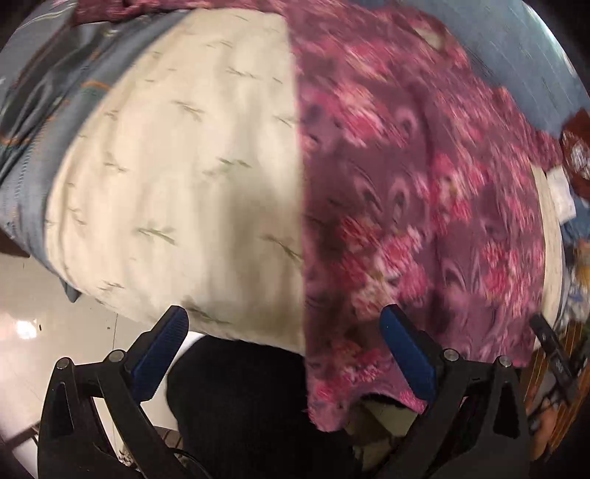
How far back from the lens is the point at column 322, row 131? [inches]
The point at column 322, row 131 sits about 4.4 in away.
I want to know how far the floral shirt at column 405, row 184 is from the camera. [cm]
Its depth is about 11.8 cm.
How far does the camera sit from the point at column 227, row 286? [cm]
10.7 cm or so.
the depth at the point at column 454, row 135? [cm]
Estimated at 11.7 cm.
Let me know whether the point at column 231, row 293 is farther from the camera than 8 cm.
Yes
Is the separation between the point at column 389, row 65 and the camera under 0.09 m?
No
